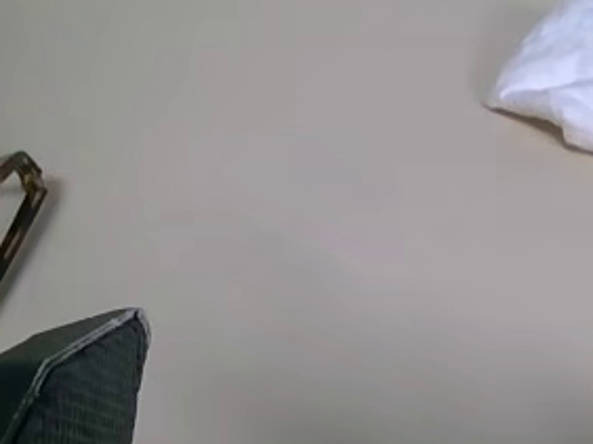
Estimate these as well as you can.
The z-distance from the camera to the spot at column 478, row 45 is 31.2 centimetres.
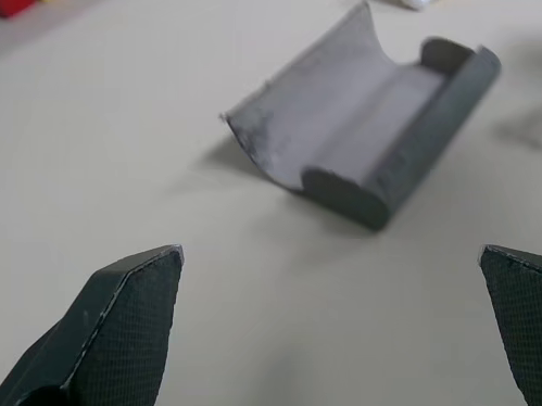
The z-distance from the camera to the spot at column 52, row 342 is 6.1 centimetres.
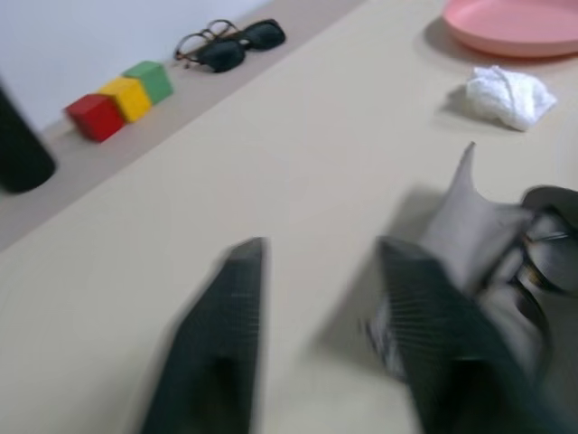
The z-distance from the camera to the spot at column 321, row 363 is 19.9 centimetres.
